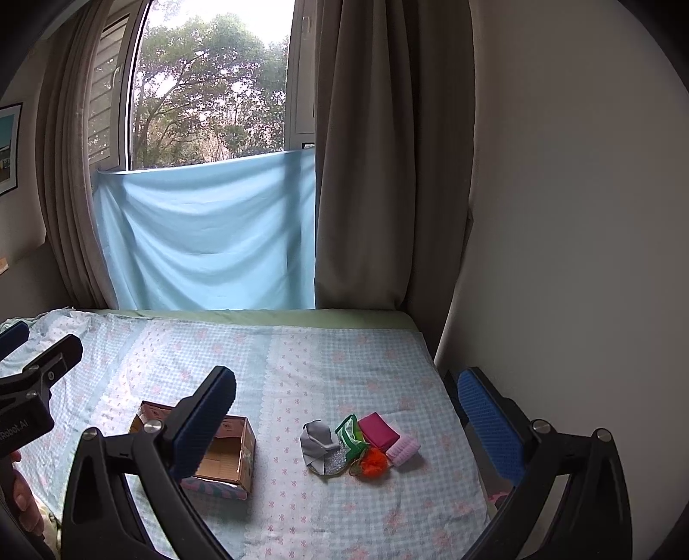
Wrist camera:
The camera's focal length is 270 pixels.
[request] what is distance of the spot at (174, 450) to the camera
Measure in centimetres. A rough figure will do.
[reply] roughly 6 cm
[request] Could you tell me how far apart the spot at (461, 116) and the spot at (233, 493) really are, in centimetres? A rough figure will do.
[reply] roughly 124 cm
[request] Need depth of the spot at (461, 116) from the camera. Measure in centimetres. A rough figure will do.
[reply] roughly 69 cm
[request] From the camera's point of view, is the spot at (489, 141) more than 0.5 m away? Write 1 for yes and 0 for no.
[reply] 1
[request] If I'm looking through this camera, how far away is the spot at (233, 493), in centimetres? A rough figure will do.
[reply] roughly 40 cm
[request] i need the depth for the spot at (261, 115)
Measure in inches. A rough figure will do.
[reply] roughly 35 in
